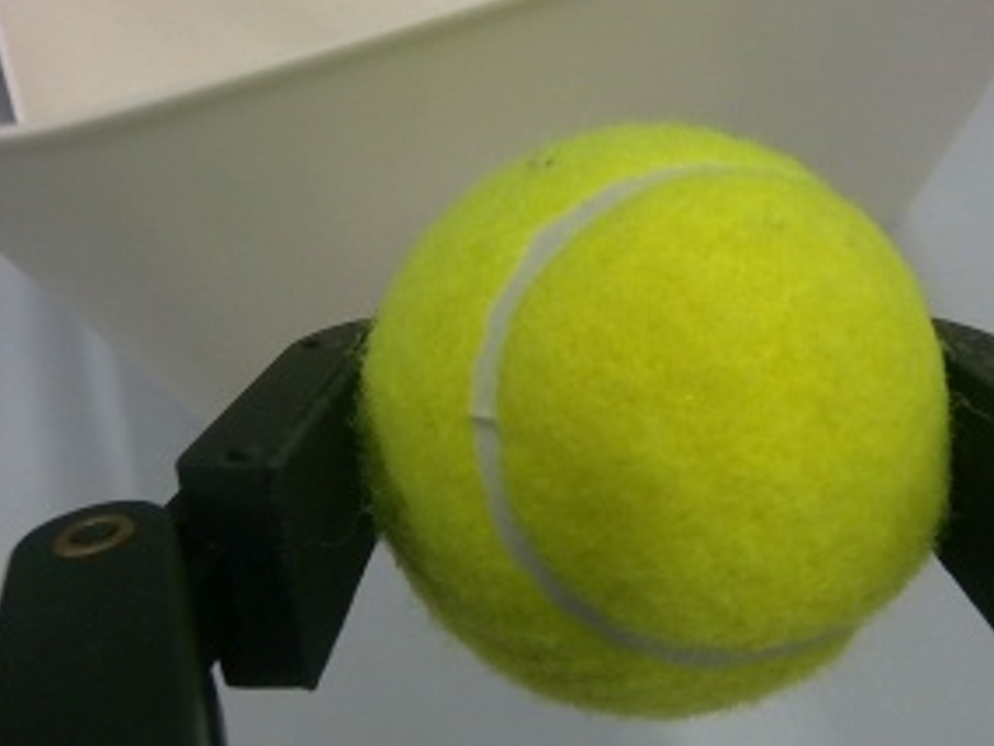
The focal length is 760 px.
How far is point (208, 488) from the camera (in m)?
0.07
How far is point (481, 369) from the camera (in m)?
0.07
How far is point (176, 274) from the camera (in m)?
0.13
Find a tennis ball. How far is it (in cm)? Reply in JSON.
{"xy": [656, 401], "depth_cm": 7.0}
